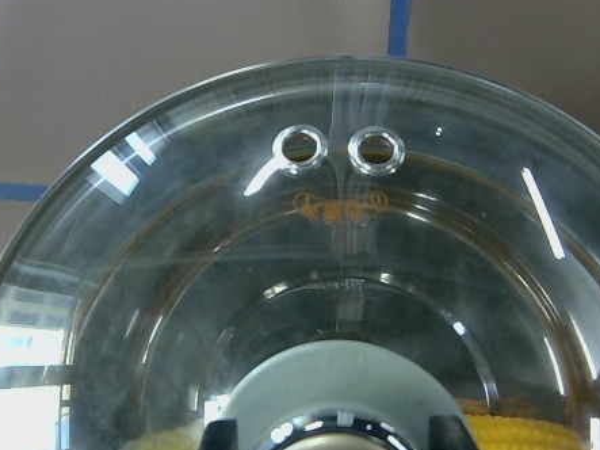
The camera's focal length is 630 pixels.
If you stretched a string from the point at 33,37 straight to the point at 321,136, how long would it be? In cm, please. 23.2
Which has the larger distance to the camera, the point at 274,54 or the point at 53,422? point at 274,54
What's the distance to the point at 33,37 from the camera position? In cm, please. 36.1
